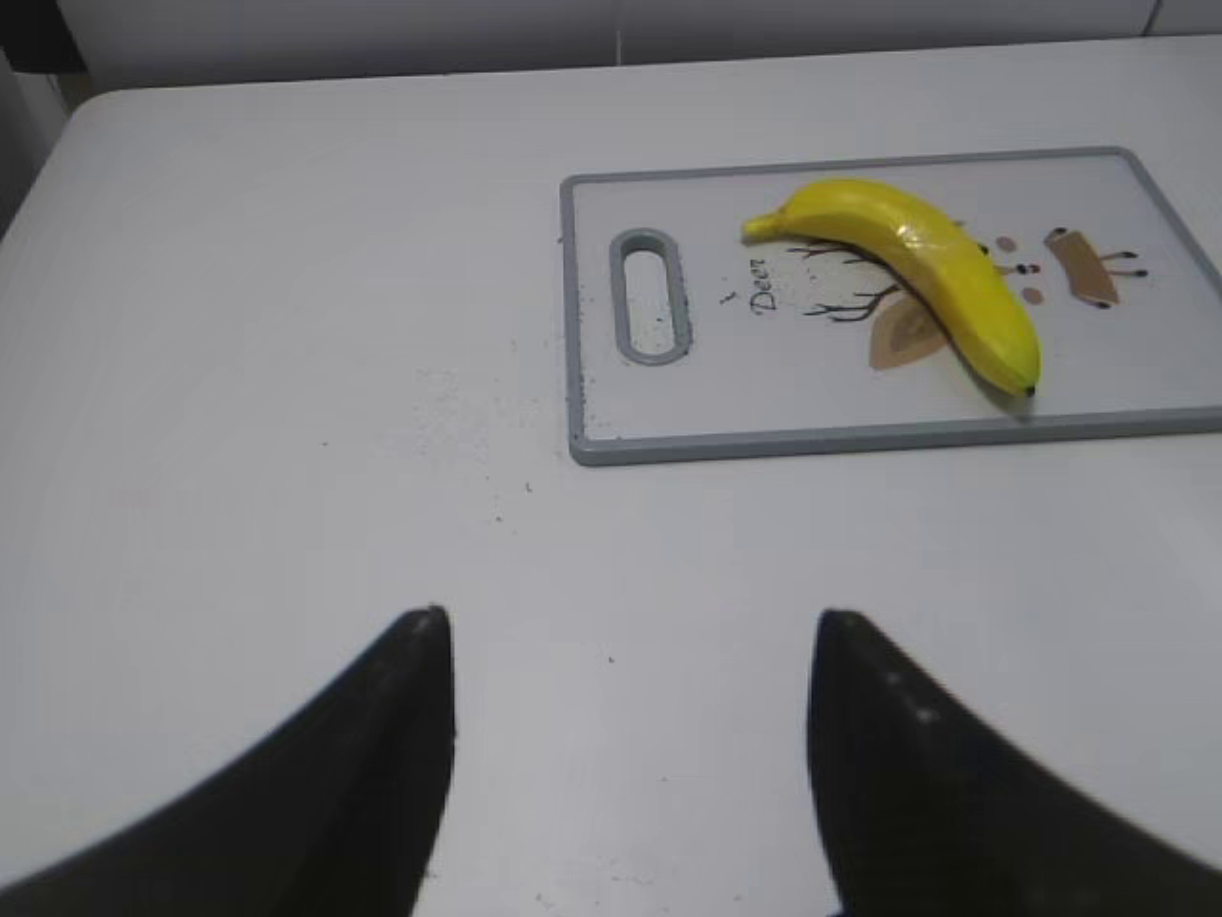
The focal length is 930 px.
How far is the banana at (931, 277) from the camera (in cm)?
51.6
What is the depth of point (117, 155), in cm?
64.7
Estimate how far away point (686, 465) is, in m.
0.457
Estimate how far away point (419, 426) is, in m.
0.478
